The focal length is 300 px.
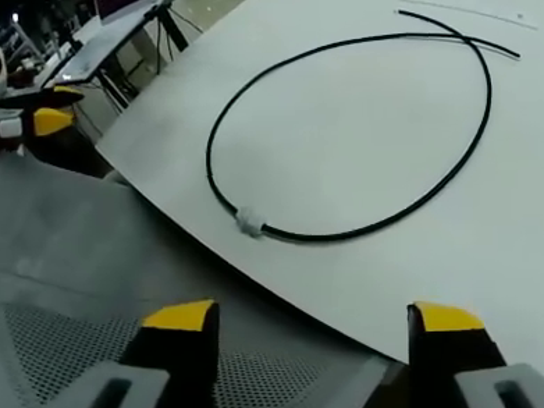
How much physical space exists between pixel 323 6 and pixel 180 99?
35.3 cm

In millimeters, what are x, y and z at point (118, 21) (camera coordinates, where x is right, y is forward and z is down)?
(-425, 588, -455)

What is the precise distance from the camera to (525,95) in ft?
0.82

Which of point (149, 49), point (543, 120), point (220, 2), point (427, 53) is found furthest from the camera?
point (220, 2)

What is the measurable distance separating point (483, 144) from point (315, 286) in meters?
0.23

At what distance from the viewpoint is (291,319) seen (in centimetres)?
26.0

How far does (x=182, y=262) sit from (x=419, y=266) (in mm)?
257

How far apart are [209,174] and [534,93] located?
17.44 inches

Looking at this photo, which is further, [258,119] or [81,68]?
[81,68]

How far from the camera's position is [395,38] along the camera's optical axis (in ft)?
1.25

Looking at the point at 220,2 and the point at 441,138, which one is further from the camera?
the point at 220,2

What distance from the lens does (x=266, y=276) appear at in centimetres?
28.1

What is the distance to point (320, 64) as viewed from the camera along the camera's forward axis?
0.41 meters

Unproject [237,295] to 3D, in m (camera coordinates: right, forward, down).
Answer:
(-0.037, 0.291, 0.094)

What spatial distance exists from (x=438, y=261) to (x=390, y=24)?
40.7cm

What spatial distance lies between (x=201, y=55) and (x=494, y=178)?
0.60 metres

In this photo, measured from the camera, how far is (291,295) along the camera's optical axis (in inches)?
10.34

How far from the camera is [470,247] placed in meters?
0.21

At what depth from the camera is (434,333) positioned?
7.7 cm

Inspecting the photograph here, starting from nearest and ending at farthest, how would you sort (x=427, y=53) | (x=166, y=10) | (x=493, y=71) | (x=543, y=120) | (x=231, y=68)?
(x=543, y=120), (x=493, y=71), (x=427, y=53), (x=231, y=68), (x=166, y=10)

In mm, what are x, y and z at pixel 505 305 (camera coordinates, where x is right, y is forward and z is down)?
(189, 178, 92)

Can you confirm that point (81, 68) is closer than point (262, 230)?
No

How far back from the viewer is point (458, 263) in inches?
8.41
